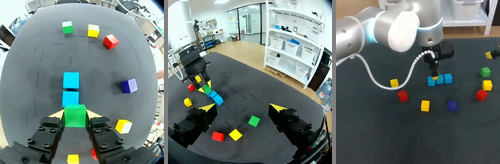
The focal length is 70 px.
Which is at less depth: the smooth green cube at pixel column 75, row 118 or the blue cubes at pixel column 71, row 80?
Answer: the smooth green cube
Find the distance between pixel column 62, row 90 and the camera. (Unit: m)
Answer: ~0.160 meters
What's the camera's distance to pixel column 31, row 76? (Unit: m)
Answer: ~0.160 meters
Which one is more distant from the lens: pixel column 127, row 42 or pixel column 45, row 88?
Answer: pixel column 127, row 42
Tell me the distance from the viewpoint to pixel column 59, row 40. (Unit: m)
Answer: ~0.182 meters
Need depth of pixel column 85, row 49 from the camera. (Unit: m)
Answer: ~0.181 meters
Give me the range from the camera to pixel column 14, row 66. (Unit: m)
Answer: ~0.159 meters
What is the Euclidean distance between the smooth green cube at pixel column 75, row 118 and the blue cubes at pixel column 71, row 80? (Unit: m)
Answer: ~0.069 meters
